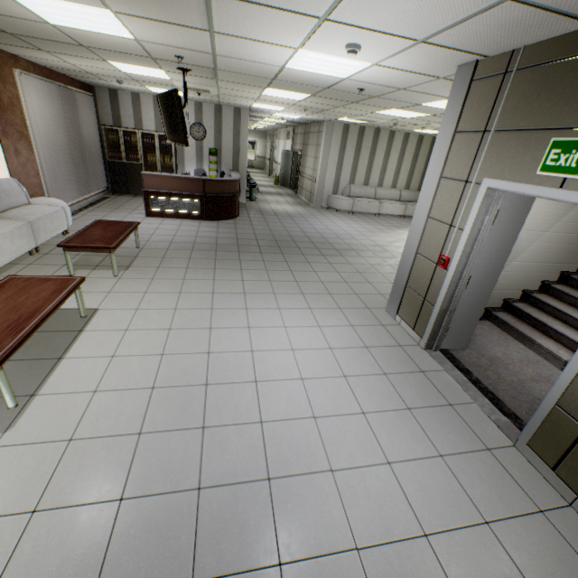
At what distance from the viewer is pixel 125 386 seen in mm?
2787

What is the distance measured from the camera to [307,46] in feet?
10.9

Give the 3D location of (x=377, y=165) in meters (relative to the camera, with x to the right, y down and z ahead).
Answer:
(3.73, -5.22, 12.23)

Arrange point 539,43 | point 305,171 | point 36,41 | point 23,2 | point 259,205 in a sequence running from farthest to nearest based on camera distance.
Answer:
point 305,171 → point 259,205 → point 36,41 → point 23,2 → point 539,43

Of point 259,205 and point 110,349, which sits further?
point 259,205

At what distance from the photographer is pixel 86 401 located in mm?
2594

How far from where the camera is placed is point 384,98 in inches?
225

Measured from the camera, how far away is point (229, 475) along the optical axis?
2158mm

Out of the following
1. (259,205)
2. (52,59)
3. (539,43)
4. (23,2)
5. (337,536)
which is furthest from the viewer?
(259,205)

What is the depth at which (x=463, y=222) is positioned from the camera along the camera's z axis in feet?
10.7

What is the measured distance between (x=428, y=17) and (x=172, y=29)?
2758mm

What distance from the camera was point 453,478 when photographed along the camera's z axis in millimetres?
2330

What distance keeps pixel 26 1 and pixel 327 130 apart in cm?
975

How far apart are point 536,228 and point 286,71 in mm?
4538

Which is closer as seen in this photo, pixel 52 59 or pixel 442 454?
pixel 442 454

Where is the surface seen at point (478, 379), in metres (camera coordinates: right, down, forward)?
(2.26, 1.09, 3.46)

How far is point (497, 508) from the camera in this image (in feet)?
7.07

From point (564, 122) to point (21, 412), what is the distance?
5.05m

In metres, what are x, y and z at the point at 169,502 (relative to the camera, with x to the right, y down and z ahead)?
(-0.81, 1.45, 1.96)

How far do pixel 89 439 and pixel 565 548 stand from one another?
3527 mm

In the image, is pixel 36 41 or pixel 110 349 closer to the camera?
pixel 110 349

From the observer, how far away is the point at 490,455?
2.55 m

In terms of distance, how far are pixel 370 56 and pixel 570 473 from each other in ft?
14.7
